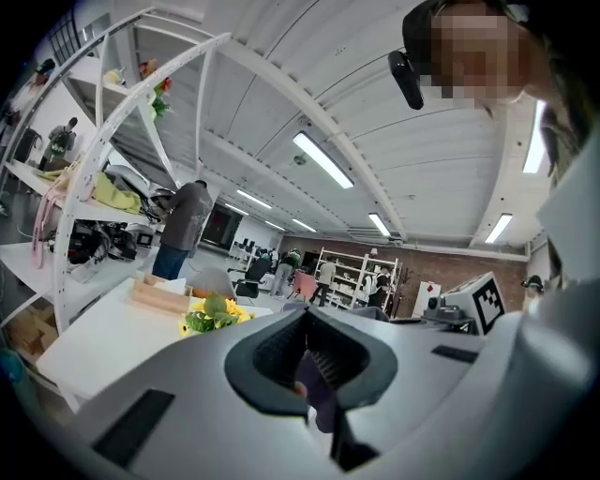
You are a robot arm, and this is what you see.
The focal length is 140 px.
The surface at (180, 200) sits 103.9 cm from the camera.
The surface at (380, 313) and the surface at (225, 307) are 36.5 cm apart.
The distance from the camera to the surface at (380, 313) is 15.3 cm.
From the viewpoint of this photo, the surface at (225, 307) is 33.3 cm away.
